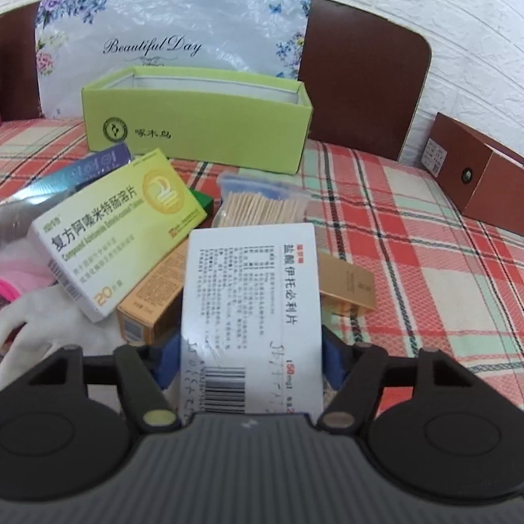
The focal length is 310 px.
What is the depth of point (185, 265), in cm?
19.5
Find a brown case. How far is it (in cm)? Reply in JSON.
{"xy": [502, 187], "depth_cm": 32.3}
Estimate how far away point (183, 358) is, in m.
0.129
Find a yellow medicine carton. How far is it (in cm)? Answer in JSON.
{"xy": [120, 233], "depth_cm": 17.3}
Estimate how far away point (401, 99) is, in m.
0.417
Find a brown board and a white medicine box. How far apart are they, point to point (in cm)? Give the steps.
Brown board: at (363, 81), depth: about 40.8 cm
White medicine box: at (252, 315), depth: about 13.1 cm
Gap across the image: about 35.7 cm
Depth gap = 40.8 - 13.1 = 27.7 cm
Total distance = sqrt(gap across the image^2 + depth gap^2) = sqrt(35.7^2 + 27.7^2) = 45.2 cm
